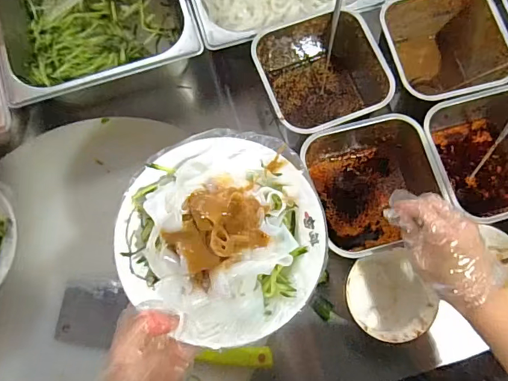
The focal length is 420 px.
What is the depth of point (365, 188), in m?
0.51
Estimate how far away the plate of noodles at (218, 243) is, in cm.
37.8
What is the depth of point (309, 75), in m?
0.54
